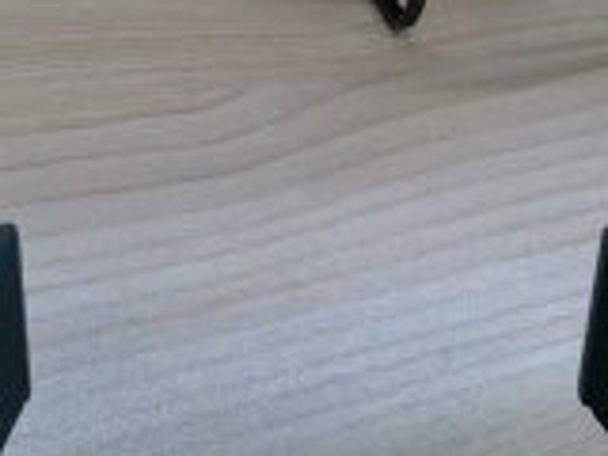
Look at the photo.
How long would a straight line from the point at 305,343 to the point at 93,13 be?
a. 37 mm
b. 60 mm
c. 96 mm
c
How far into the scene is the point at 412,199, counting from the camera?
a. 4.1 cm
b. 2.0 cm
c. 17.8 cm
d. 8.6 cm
c
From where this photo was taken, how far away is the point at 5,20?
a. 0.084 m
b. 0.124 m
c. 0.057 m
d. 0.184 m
d
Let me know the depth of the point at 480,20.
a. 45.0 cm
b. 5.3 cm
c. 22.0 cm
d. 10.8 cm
c
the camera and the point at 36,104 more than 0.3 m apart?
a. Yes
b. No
b
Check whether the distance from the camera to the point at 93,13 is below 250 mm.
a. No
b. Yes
b
